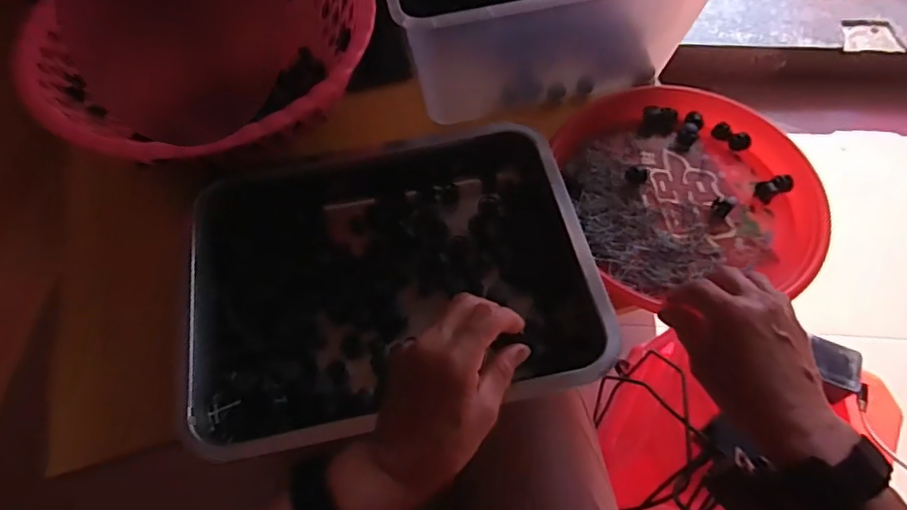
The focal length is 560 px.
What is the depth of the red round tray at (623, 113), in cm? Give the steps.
Edge pixels: (559, 165), (812, 165)
Actual size: about 22.4 cm
Size in pixels = 812 - 559 = 253 px
Depth = focal length * actual size / size in pixels = 560 * 22.4 / 253 = 49.6 cm
